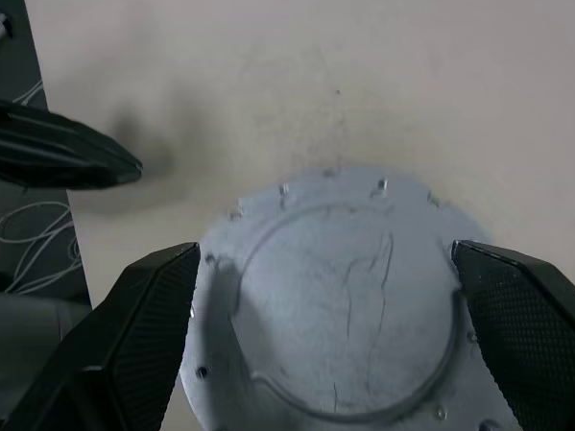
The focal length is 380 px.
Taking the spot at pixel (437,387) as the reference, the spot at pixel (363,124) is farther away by 0.110 meters.
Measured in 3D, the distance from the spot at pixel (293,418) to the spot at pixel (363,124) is 0.148 meters.
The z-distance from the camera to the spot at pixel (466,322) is 0.090 meters.
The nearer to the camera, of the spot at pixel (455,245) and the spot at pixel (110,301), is the spot at pixel (110,301).
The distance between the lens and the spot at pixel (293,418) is 0.086 meters.
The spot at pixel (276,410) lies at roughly 0.087 meters from the camera.
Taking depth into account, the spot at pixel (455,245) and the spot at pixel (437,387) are 0.035 meters apart.
